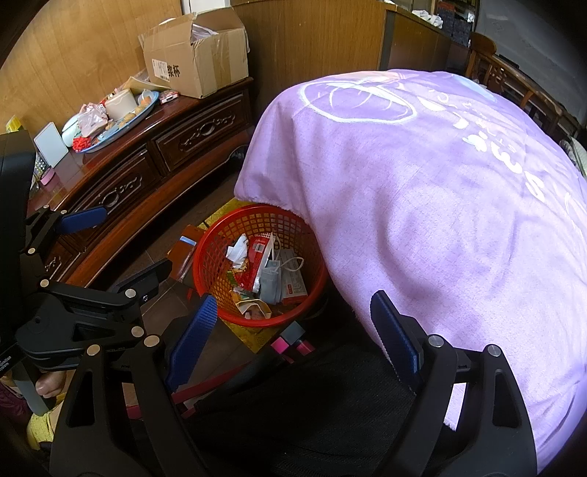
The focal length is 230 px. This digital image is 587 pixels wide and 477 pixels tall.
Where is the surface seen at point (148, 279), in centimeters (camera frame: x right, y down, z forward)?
(-9.6, 3.0, 12.4)

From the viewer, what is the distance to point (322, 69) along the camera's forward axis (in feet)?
1.570

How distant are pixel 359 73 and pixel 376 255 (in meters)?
0.341

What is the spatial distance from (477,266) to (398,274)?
6.5 centimetres

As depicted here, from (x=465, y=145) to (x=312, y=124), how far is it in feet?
0.620

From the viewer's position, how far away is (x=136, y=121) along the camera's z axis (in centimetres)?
43.0

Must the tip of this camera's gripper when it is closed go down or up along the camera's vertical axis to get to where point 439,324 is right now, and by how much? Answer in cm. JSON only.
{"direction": "down", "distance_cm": 2.8}

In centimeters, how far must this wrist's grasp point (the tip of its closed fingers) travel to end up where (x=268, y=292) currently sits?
24.7

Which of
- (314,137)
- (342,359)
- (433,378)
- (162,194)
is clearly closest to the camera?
(433,378)

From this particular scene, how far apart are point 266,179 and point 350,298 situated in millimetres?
219

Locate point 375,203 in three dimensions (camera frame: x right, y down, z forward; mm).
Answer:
(69, -26, 183)

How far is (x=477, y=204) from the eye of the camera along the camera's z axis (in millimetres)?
152

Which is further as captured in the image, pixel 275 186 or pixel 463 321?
pixel 275 186

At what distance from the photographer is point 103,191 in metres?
0.413

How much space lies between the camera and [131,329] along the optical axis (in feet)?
0.283

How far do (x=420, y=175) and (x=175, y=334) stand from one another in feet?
0.678

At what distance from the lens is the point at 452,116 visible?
233 millimetres

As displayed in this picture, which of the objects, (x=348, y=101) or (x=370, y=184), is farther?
(x=348, y=101)

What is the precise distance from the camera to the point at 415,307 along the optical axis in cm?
14.5

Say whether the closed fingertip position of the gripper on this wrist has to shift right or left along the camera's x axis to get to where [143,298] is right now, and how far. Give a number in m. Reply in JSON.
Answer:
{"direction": "left", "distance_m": 0.095}

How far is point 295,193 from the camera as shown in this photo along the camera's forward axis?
12.09 inches

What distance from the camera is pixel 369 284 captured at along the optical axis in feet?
0.557

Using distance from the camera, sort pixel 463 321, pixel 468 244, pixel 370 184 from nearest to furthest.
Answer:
pixel 463 321 < pixel 468 244 < pixel 370 184

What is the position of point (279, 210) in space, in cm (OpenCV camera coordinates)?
(-2.6, -3.9, 38.2)

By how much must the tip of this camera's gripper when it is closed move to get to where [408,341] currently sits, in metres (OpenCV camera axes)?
(0.043, 0.005, -0.057)

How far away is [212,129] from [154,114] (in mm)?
193

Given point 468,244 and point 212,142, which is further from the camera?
point 212,142
